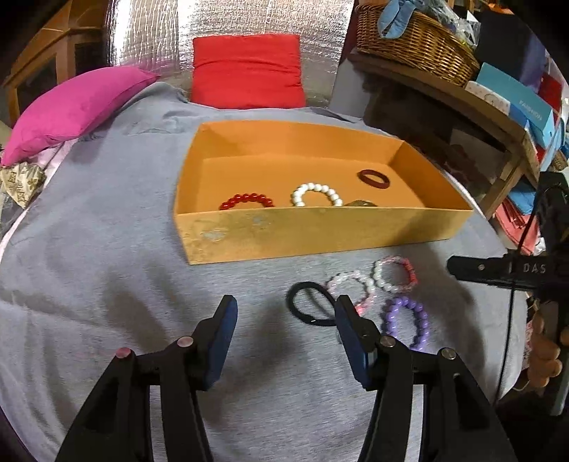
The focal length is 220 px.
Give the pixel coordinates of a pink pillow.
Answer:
(78, 106)

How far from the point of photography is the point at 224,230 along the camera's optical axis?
163mm

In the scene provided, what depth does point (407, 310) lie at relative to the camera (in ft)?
0.60

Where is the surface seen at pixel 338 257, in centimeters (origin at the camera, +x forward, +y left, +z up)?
(21.5, -5.4, -1.4)

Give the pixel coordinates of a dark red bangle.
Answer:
(373, 177)

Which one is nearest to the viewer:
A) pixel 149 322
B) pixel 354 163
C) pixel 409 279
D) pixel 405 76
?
pixel 149 322

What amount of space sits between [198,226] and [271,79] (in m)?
0.71

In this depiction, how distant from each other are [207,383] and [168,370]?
0.01 m

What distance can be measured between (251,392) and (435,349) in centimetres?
17.3

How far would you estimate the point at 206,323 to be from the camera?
0.09 meters

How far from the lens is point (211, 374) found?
0.07m

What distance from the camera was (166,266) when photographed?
18.7cm

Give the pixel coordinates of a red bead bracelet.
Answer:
[246, 198]

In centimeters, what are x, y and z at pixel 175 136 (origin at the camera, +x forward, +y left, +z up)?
(36.4, 22.0, 21.8)

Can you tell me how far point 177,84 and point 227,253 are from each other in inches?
35.28

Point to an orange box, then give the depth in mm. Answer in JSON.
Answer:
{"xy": [309, 231], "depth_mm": 185}

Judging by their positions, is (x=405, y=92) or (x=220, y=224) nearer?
(x=220, y=224)

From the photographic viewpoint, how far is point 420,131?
0.71 meters

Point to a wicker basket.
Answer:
[416,42]

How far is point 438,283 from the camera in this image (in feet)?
0.69

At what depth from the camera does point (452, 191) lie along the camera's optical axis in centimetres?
25.9

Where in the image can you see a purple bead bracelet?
[405,320]

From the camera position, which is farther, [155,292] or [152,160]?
[152,160]
